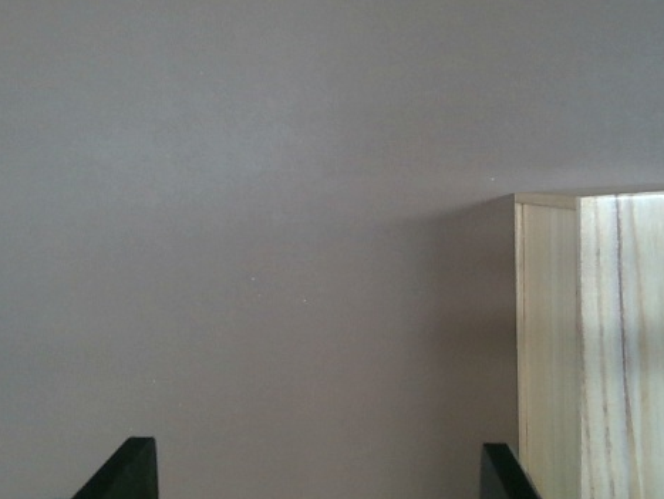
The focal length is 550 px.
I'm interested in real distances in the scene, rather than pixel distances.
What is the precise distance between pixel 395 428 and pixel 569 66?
46.7cm

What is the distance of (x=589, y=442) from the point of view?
1.412 ft

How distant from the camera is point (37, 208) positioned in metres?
0.678

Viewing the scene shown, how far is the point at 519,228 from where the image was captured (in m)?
0.615

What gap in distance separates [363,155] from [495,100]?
16.1 cm

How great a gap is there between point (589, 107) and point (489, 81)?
0.379 feet

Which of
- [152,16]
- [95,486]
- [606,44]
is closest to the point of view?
[95,486]

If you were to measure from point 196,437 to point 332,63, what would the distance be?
1.579ft

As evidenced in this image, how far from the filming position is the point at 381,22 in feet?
2.037

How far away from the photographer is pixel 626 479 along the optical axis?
0.431 m

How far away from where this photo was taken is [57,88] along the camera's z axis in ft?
2.169

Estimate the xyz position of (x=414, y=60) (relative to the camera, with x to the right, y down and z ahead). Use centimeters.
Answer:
(9.3, -21.2, 62.2)

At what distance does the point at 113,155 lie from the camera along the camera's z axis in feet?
2.176

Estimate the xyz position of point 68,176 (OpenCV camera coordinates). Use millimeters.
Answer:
(-314, -86, 671)

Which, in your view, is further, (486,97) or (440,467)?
(440,467)

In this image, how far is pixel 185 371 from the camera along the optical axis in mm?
683

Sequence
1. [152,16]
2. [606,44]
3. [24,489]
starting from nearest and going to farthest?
[606,44], [152,16], [24,489]

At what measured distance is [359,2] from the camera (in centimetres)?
62.1

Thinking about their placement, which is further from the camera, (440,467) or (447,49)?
(440,467)

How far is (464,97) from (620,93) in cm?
17.4

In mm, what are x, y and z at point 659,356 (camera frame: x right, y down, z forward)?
(258, 84, 419)

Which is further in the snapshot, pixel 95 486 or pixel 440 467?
pixel 440 467

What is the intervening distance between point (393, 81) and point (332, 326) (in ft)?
0.959
